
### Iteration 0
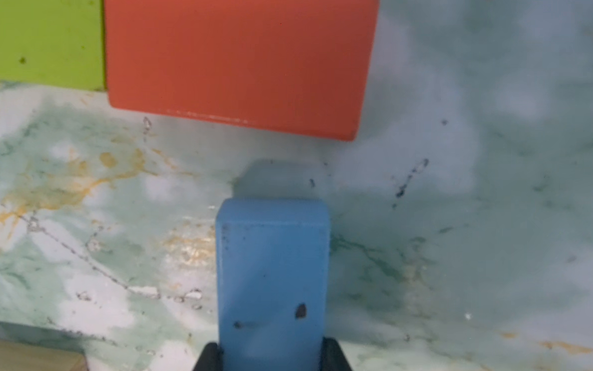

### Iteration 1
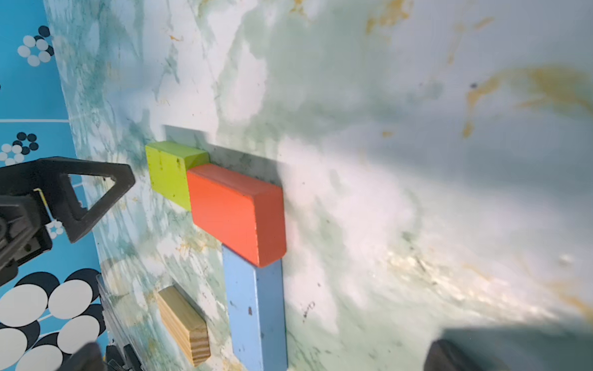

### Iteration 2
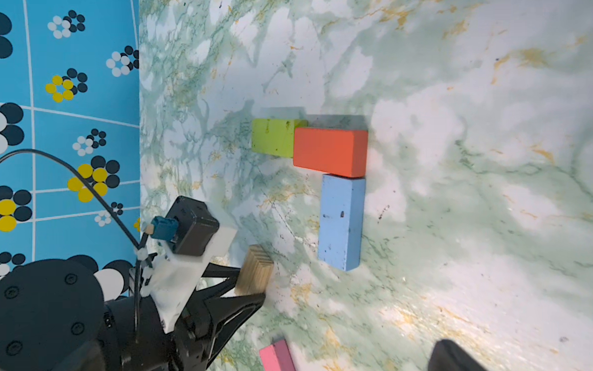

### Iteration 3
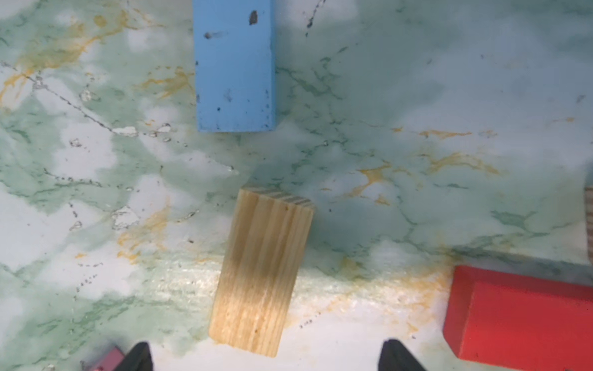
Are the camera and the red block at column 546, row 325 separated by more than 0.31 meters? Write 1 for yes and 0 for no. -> 0
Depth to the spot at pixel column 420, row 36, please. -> 0.131 meters
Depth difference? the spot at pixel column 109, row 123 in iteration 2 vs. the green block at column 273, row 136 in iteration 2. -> 0.348 meters
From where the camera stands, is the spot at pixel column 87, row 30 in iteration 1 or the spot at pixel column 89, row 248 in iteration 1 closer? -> the spot at pixel column 87, row 30 in iteration 1
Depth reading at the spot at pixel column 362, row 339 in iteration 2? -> 0.241 meters
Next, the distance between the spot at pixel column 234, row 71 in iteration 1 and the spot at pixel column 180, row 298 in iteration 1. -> 0.175 meters
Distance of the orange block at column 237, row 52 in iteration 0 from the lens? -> 0.072 meters
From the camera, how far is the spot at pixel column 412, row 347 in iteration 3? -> 0.153 meters
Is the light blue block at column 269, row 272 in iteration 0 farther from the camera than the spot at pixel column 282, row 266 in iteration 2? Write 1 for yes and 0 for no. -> 0
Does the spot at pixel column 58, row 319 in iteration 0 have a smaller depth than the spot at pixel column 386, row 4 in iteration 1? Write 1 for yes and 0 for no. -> 0
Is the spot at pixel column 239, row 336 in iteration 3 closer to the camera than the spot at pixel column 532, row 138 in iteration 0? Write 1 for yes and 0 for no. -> 0
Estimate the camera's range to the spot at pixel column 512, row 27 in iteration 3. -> 0.132 meters
